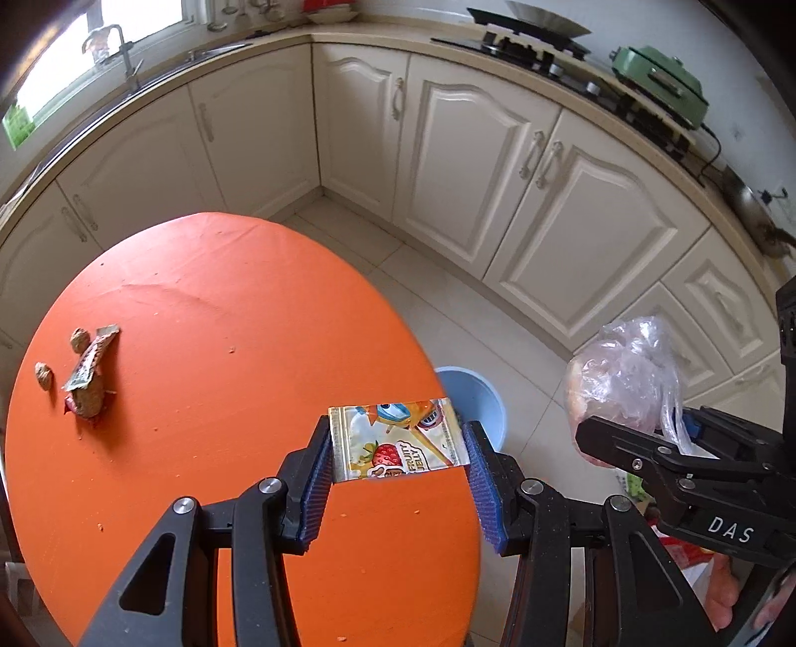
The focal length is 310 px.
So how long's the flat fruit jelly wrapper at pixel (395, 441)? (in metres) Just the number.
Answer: 0.048
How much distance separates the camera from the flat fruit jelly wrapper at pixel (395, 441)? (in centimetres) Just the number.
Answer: 10.9
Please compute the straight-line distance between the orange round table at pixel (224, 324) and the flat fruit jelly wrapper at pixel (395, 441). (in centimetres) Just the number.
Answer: 19.8
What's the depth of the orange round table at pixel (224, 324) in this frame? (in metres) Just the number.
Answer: 0.232
